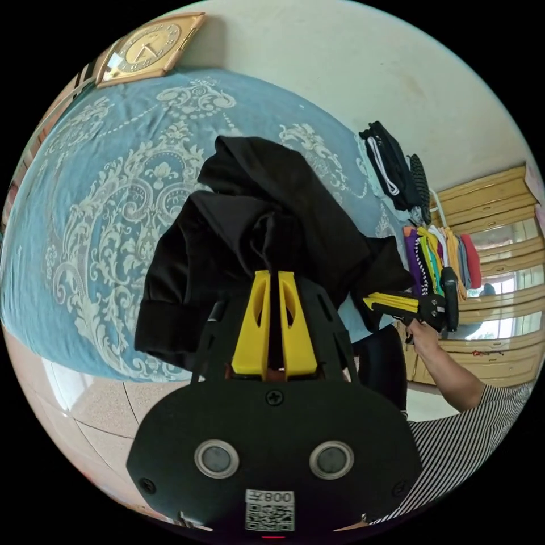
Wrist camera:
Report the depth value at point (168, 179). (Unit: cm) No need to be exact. The depth is 22 cm.
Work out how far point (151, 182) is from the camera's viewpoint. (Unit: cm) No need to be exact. About 21 cm.
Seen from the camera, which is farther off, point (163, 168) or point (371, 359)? The more distant is point (371, 359).
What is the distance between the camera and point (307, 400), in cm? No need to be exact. 5 cm.
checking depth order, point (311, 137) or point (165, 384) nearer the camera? The nearer one is point (165, 384).
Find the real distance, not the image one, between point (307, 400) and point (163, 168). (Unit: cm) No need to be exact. Somewhere around 38 cm.
